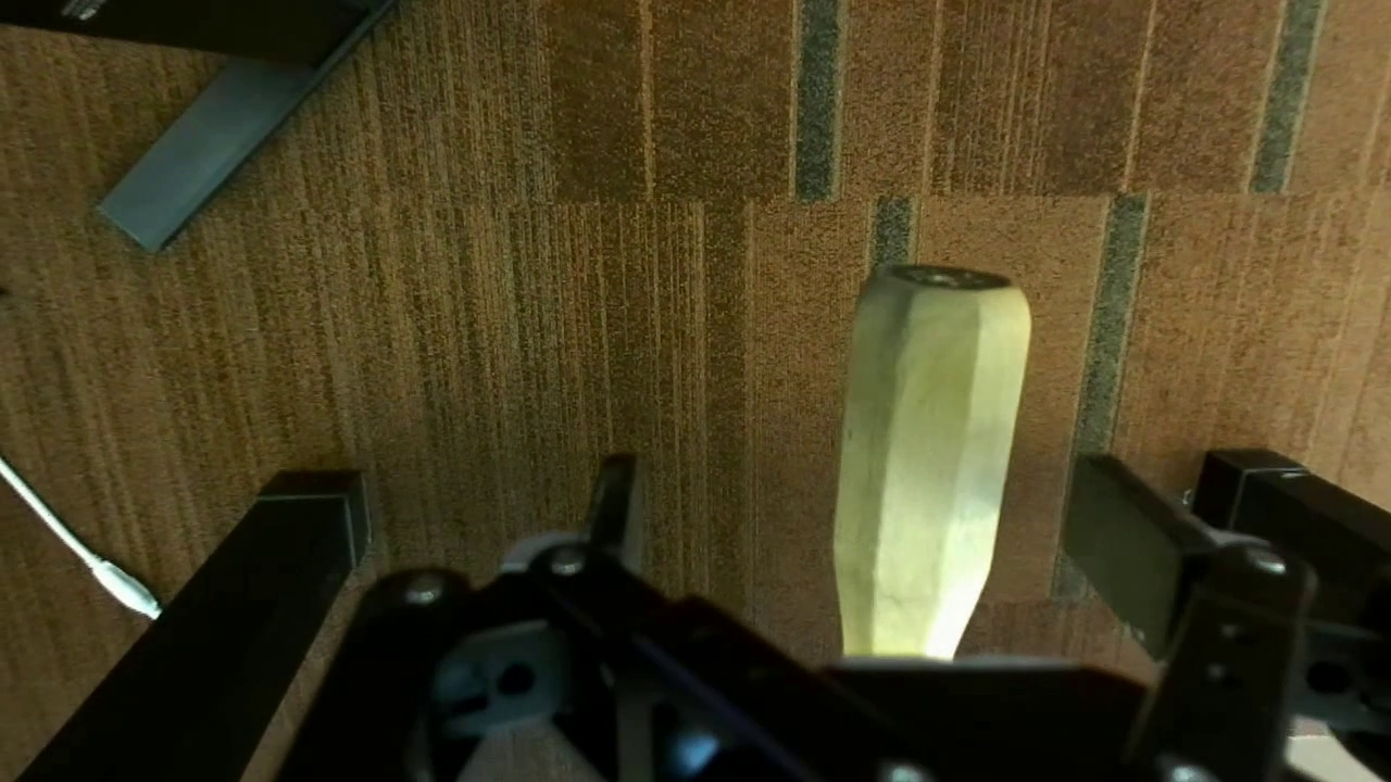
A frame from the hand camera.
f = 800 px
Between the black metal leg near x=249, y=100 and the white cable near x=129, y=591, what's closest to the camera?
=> the black metal leg
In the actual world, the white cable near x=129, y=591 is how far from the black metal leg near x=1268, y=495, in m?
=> around 1.488 m
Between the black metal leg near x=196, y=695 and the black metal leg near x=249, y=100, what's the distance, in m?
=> around 0.561 m
